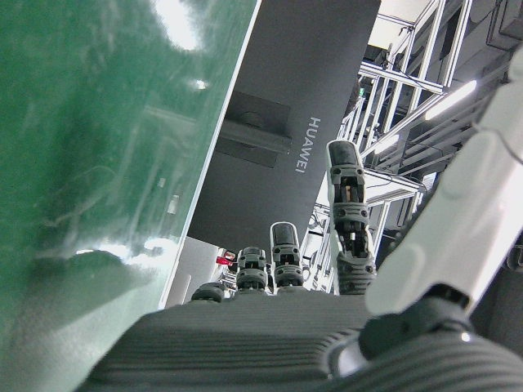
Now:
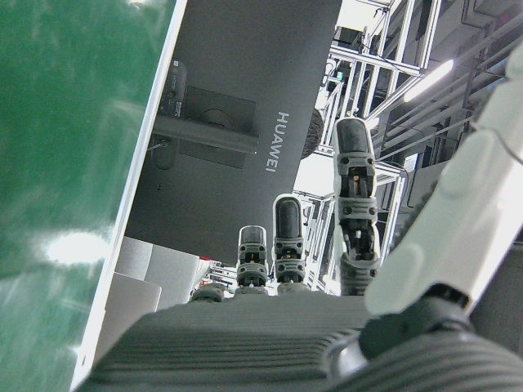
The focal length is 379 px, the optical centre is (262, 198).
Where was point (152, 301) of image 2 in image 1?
[181, 289]
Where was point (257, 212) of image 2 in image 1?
[283, 211]
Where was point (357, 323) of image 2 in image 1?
on the gripper
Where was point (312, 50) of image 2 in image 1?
[345, 61]
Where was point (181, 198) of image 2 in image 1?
[214, 193]
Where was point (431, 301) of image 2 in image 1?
on the gripper
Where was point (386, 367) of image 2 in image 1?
on the gripper
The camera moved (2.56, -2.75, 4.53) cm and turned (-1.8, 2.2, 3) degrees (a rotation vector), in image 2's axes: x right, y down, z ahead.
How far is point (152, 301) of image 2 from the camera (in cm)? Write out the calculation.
Same point in image 1: (181, 289)
Lens distortion: small
With the camera's turn undone = (181, 289) rotated by (1.8, -2.2, -3) degrees = (171, 282)
Disparity in x = 171 − 152 = 19 px
Pixels from centre = 171 − 262 = -91 px
Depth = (focal length × move right − pixels from centre × move ahead) ÷ disparity = (379 × 2.56 − (-91) × 4.53) ÷ 19 = (970.24 − (-412.23)) ÷ 19 = 1382.47 ÷ 19 = 72.8 cm
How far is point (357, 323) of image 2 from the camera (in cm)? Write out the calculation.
Same point in image 1: it moves with the camera, so can't triangulate
Depth by eye ≈ 8.1 cm
